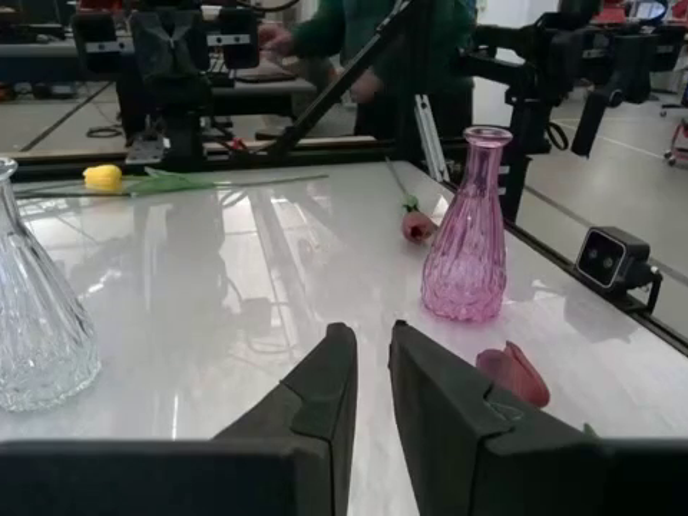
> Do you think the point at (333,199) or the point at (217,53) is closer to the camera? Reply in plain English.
Between the point at (333,199) and the point at (217,53), the one that comes first in depth is the point at (217,53).
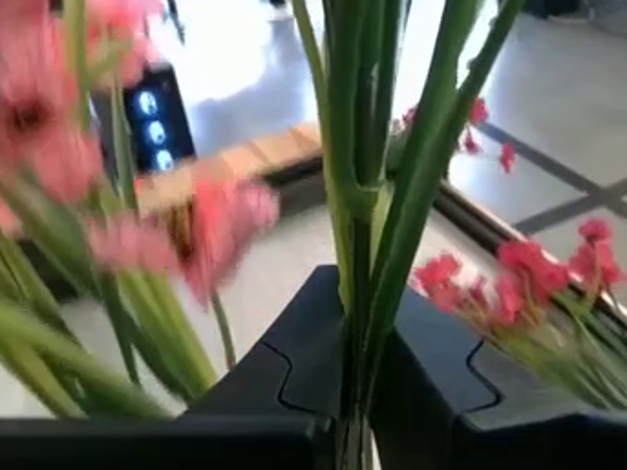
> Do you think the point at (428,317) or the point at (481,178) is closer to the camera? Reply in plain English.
Between the point at (428,317) and the point at (481,178), the one that comes first in depth is the point at (428,317).
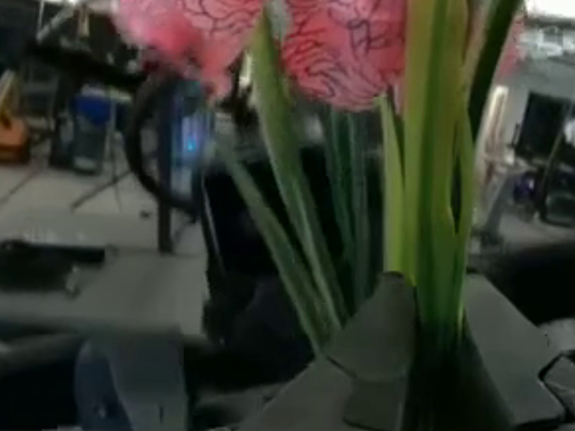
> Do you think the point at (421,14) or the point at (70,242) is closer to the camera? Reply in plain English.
Between the point at (421,14) and the point at (70,242), the one that comes first in depth is the point at (421,14).
